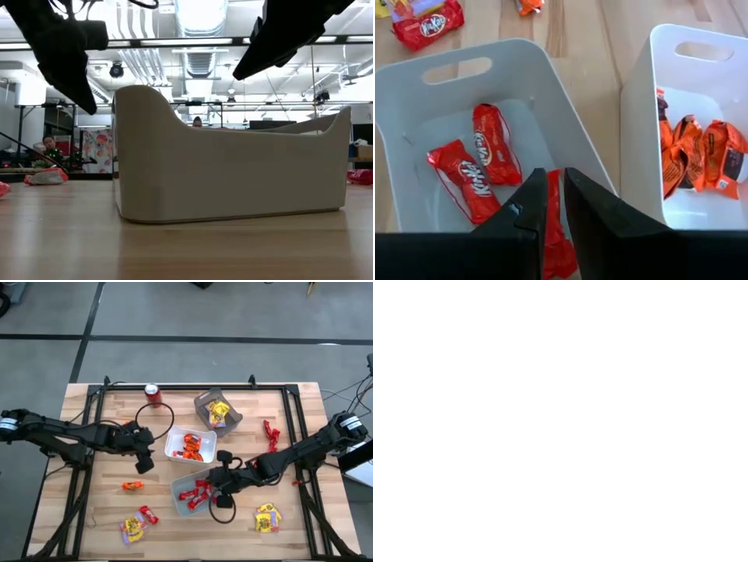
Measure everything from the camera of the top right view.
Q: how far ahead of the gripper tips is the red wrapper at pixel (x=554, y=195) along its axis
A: 3.5 in.
